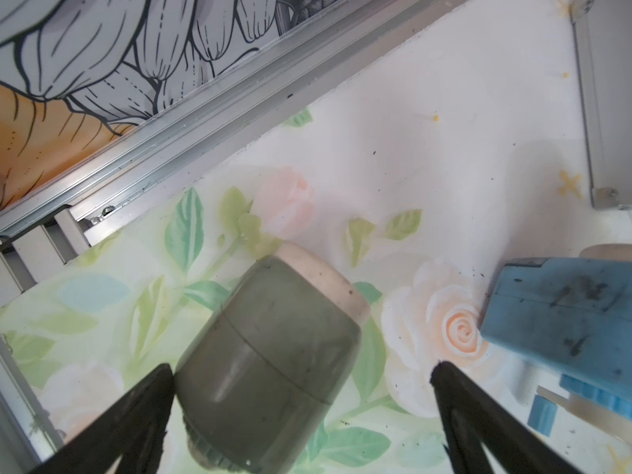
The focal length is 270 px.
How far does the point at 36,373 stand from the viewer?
0.513ft

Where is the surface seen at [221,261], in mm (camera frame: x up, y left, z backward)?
(-15, 63, -174)

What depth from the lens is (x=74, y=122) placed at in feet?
0.58

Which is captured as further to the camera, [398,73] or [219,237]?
[398,73]

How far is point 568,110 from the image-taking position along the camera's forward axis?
214 mm

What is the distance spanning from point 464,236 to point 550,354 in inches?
3.15

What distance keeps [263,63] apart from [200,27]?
0.06 metres

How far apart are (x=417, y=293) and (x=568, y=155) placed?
160 millimetres

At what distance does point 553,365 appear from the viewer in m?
0.14

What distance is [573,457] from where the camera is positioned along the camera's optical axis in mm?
194

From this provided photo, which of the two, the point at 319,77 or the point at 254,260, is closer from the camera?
the point at 254,260

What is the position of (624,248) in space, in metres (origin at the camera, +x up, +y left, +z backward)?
(-0.005, -0.159, -0.142)

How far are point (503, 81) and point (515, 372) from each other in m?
0.20

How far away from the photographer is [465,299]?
192 mm

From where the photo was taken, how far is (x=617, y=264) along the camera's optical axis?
0.13m

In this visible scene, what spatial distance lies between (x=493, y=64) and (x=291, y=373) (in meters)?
0.26

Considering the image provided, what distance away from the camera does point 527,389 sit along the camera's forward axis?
7.61 inches

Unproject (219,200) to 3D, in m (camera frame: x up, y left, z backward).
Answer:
(0.023, 0.065, -0.177)

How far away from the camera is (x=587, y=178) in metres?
0.21

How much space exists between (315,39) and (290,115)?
0.10 meters

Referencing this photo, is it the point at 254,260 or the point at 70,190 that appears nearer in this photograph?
the point at 254,260
